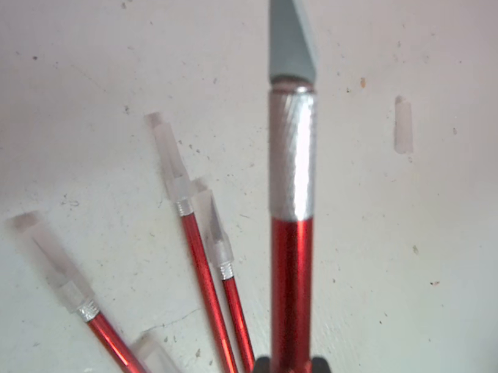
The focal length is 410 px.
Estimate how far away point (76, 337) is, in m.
0.187
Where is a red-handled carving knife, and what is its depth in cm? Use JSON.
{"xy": [291, 235], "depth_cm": 7.2}
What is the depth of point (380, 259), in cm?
31.1
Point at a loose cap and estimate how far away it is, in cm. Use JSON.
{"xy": [403, 124], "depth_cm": 34.8}
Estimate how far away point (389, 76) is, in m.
0.348
